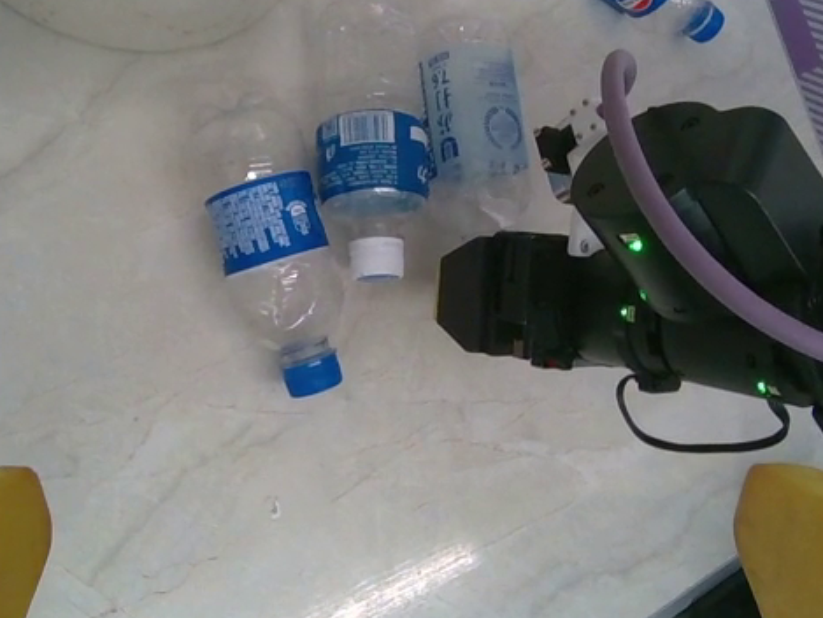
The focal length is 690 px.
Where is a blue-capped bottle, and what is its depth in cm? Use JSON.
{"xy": [279, 267], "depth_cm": 34.4}
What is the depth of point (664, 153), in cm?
23.2
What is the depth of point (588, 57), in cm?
54.2
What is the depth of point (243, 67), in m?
0.414
